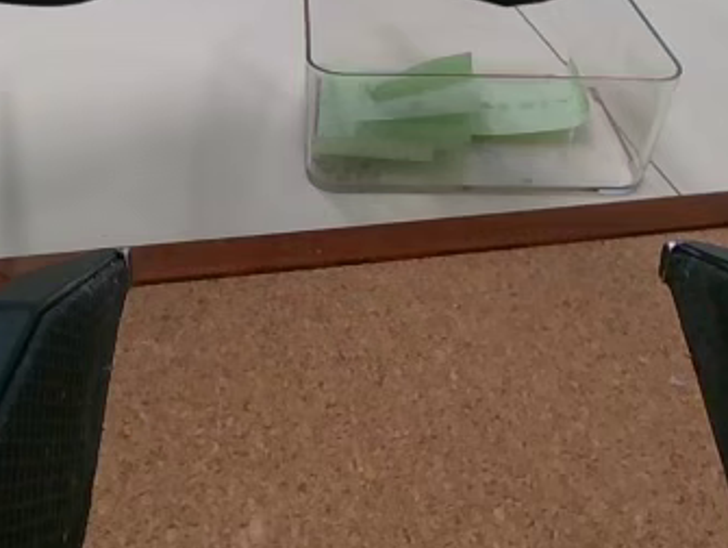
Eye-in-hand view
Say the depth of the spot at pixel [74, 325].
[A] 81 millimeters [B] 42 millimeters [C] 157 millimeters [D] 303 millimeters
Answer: [A] 81 millimeters
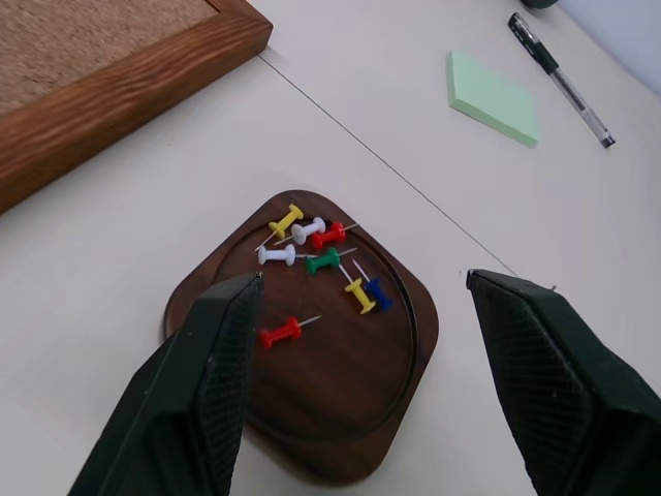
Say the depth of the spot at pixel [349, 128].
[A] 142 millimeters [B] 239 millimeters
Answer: [B] 239 millimeters
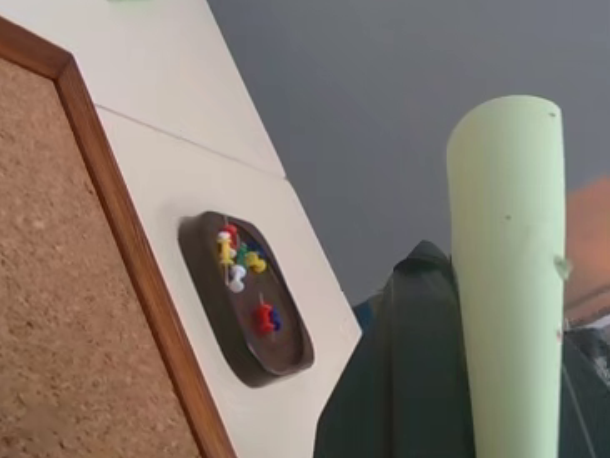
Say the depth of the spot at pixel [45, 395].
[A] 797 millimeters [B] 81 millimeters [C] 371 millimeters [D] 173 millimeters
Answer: [D] 173 millimeters
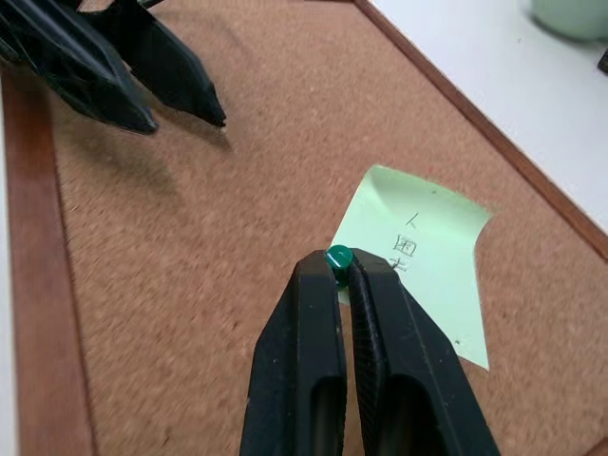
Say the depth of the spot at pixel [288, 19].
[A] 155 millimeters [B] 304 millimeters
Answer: [B] 304 millimeters
